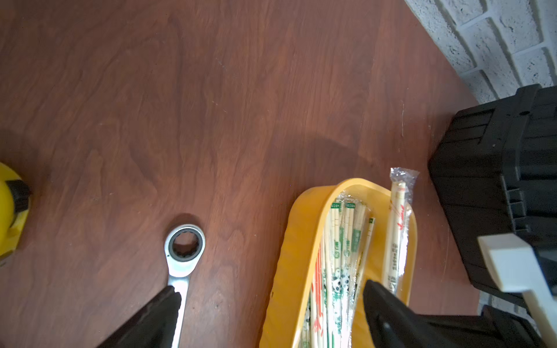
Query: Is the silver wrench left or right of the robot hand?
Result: left
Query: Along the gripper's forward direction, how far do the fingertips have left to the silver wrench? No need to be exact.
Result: roughly 0.05 m
